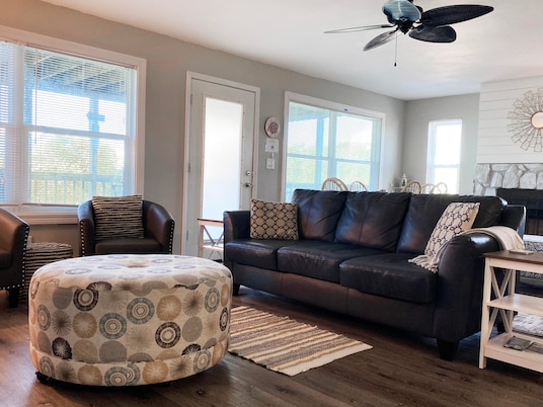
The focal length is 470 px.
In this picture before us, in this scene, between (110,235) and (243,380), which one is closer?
(243,380)

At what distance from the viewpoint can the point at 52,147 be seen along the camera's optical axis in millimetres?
4424

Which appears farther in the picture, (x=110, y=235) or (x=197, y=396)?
(x=110, y=235)

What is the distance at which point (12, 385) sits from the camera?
2.11 m

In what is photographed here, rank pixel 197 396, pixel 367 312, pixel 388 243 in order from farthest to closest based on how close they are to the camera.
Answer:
1. pixel 388 243
2. pixel 367 312
3. pixel 197 396

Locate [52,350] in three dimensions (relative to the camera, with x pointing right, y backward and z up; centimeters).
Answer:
(-94, -204, -63)

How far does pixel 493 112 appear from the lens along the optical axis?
6.78 meters

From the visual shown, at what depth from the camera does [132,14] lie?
4.53m

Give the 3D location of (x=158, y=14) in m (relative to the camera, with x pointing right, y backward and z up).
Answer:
(-1.06, -4.50, 1.78)

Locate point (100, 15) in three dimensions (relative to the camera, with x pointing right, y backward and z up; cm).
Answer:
(-164, -460, 181)

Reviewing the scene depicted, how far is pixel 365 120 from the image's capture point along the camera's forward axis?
7.87m

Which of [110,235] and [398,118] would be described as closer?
[110,235]

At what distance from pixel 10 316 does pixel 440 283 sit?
2789 mm

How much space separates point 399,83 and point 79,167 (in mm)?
4750

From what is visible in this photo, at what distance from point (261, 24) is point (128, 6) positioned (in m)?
1.26

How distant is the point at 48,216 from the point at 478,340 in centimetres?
372

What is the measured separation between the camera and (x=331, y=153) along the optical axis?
7.39 metres

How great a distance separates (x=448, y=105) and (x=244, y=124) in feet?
12.7

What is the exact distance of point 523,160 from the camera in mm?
6522

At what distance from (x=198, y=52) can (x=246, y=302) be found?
3104mm

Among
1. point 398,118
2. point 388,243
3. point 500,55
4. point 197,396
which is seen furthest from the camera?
point 398,118

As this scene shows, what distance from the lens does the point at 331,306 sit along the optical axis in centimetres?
322

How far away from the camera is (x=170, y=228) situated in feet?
13.4
